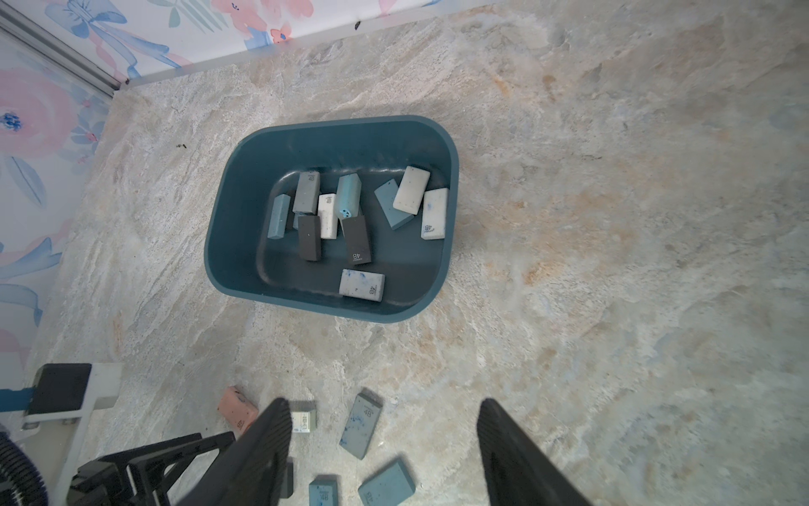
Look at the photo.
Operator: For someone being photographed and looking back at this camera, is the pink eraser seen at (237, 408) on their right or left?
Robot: right
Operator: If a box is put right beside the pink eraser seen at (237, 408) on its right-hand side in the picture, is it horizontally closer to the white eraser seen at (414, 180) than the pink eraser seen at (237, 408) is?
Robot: yes
